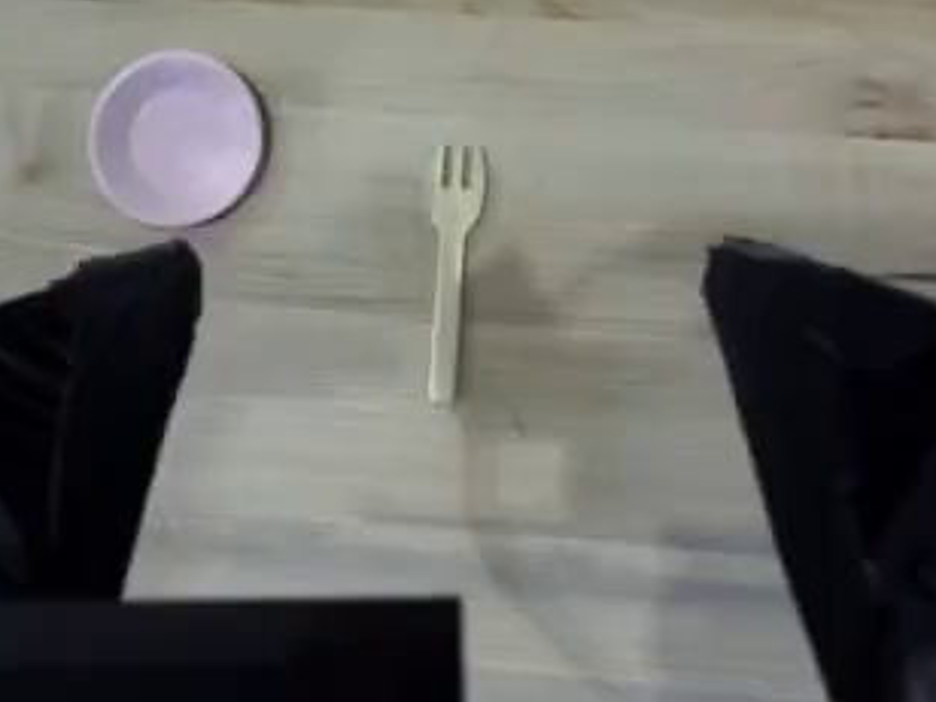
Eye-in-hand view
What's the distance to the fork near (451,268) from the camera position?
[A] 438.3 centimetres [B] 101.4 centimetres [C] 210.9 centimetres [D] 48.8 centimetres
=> [D]
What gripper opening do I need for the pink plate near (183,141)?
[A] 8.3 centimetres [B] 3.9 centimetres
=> [A]
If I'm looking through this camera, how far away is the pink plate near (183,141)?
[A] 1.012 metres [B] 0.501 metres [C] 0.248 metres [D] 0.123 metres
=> [B]
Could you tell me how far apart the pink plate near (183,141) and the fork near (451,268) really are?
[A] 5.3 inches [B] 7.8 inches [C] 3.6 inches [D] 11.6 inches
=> [A]
